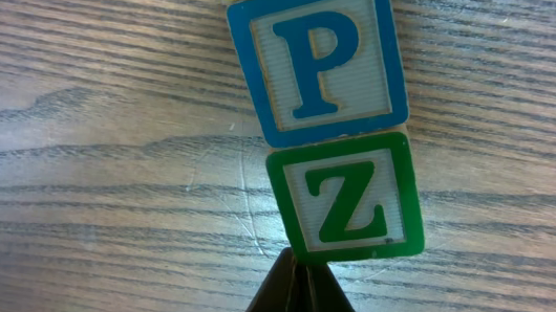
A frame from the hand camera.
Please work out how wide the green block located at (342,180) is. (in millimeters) I'd estimate 30 millimeters.
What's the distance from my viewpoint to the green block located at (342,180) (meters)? Depth: 0.073 meters.
